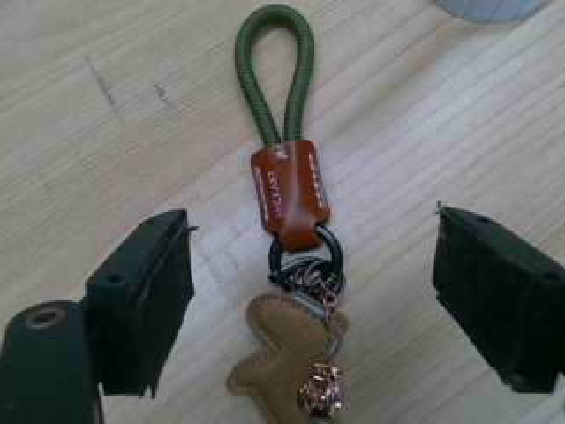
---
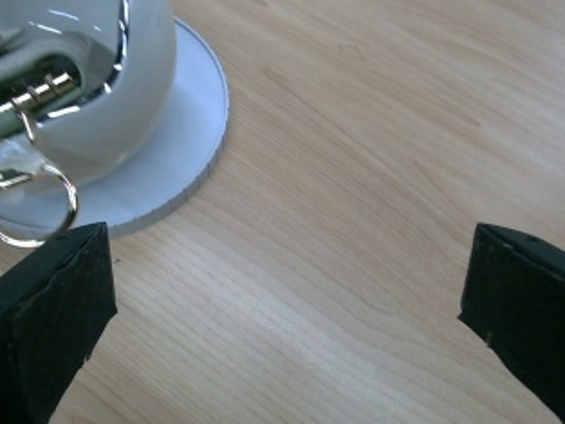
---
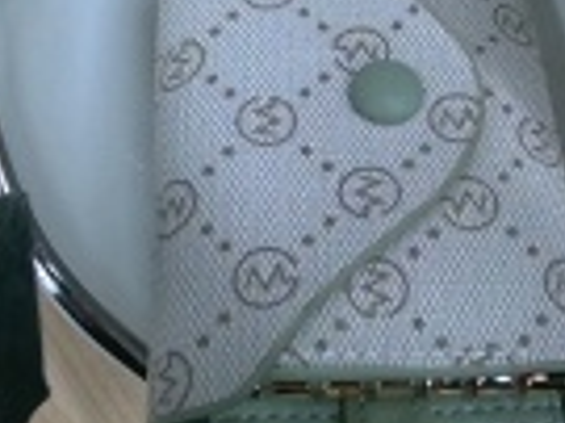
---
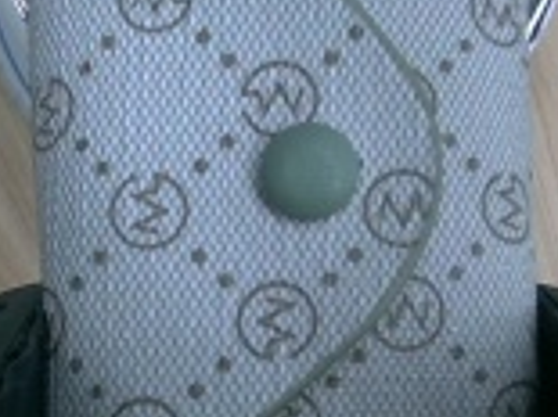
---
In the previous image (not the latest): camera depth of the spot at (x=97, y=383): 8 inches
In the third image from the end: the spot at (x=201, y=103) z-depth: 9 inches
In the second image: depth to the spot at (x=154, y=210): 8 inches
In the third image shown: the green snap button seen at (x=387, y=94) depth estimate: 5 inches
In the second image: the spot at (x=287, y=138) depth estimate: 10 inches
